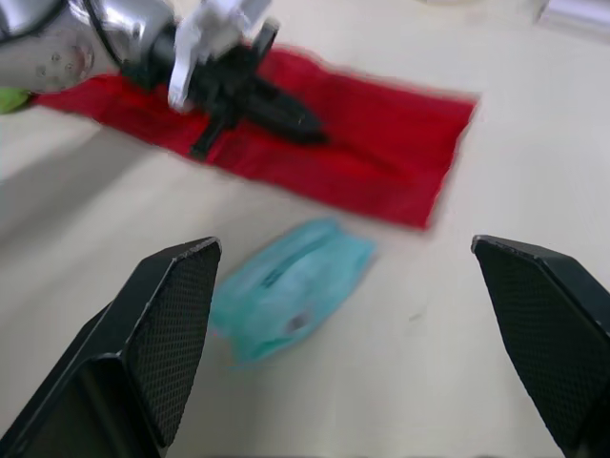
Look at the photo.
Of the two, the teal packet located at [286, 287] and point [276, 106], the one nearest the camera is the teal packet located at [286, 287].
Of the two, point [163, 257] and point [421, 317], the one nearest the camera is point [163, 257].
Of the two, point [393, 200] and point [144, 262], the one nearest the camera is point [144, 262].
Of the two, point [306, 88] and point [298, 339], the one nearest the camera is point [298, 339].
